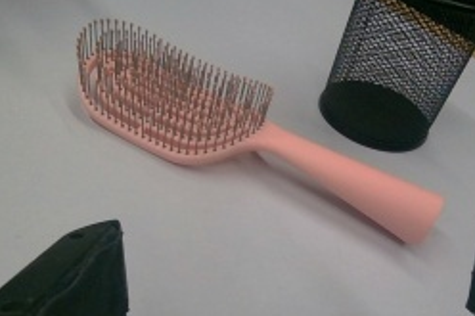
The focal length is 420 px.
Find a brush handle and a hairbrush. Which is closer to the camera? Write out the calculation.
Brush handle: pixel (403, 207), depth ≈ 21.0 cm
Hairbrush: pixel (186, 110), depth ≈ 23.8 cm
Comparison: 21.0 < 23.8
Closer: brush handle
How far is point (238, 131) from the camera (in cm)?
23.4
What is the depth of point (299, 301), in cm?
18.6
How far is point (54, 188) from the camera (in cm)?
20.5
